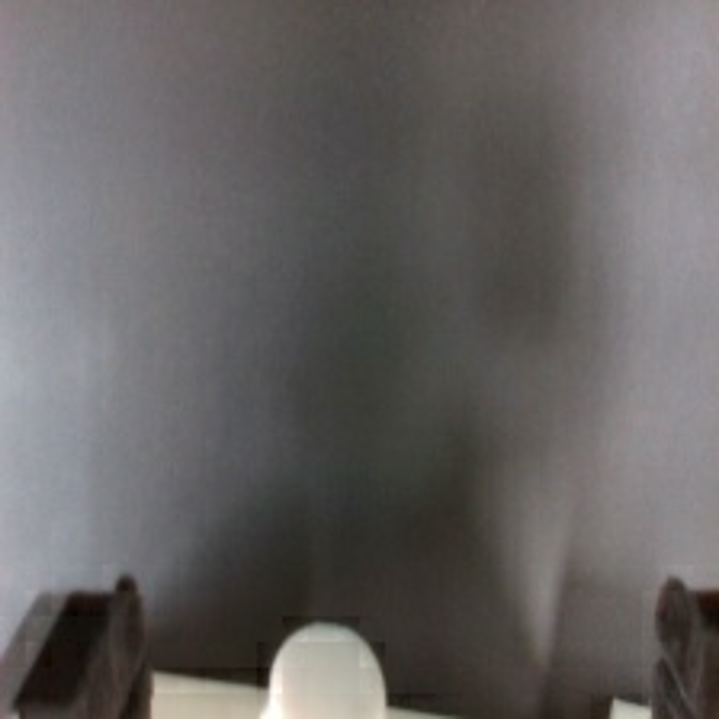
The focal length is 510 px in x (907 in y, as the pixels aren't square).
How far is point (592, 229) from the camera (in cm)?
10.5
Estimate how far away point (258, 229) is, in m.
0.10
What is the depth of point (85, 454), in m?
0.11
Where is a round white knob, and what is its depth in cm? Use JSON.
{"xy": [322, 669], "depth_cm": 9.1}
